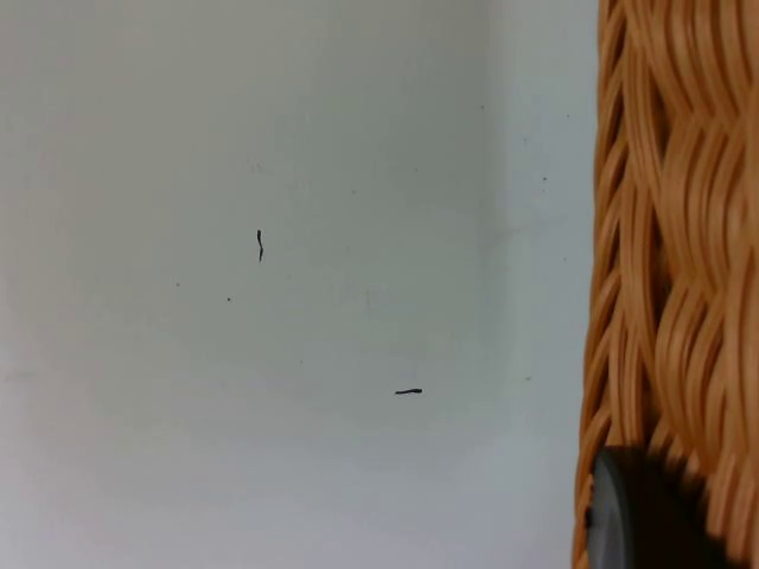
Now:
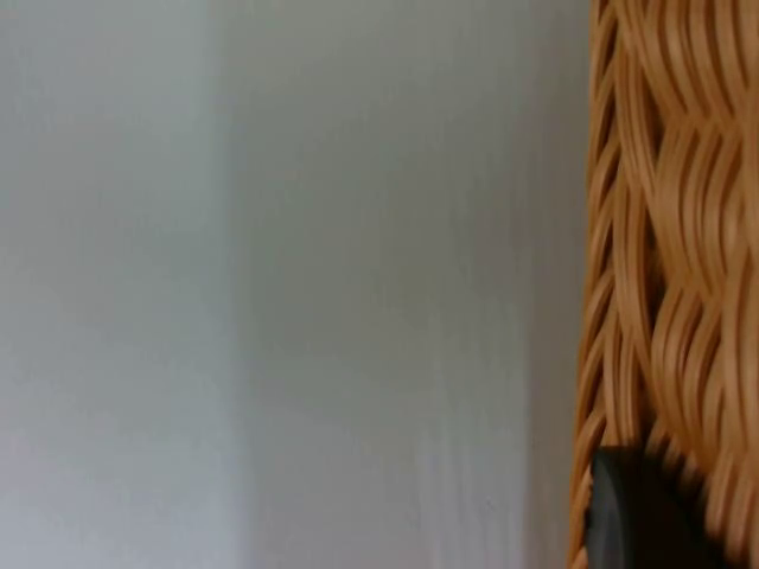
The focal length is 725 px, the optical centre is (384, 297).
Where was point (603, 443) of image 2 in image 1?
on the gripper
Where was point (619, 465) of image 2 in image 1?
on the gripper
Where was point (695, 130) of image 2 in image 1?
moved
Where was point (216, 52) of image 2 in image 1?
out of view
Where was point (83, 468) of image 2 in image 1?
[10, 93]
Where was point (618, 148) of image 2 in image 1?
moved
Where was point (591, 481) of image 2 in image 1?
on the gripper
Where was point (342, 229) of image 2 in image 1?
out of view
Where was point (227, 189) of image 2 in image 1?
out of view
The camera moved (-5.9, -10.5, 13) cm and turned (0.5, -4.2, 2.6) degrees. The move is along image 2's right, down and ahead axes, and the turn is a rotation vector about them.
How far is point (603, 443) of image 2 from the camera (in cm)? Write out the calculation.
Match in image 1: it moves with the camera, so can't triangulate
Estimated depth ≈ 12.1 cm
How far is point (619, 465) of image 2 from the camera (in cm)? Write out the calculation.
Match in image 1: it moves with the camera, so can't triangulate
Estimated depth ≈ 11.1 cm
